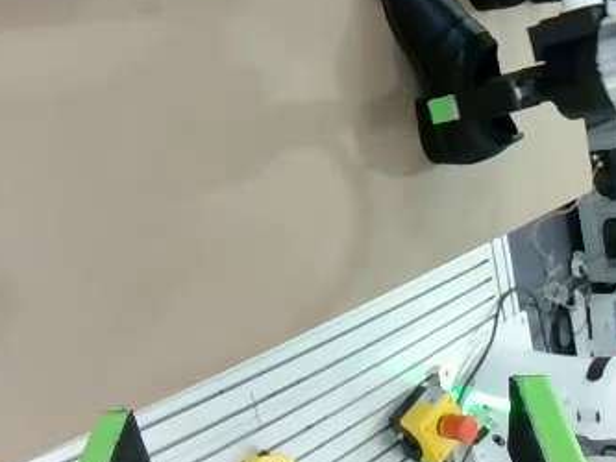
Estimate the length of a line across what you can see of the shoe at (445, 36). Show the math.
Actual span ≈ 8.5 cm
Opposite edges: (402, 49), (481, 27)
Span in pixels = sqrt((481 - 402)^2 + (49 - 27)^2) = 82 px
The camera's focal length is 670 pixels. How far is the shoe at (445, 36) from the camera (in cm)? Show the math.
Distance from the camera = focal length * actual span / span in pixels = 670 * 8.5 / 82 = 69.5 cm
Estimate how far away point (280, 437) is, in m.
0.75
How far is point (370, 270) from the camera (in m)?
0.66
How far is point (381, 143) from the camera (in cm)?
67.4
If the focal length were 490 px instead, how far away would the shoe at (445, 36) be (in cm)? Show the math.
Distance from the camera = focal length * actual span / span in pixels = 490 * 8.5 / 82 = 50.8 cm
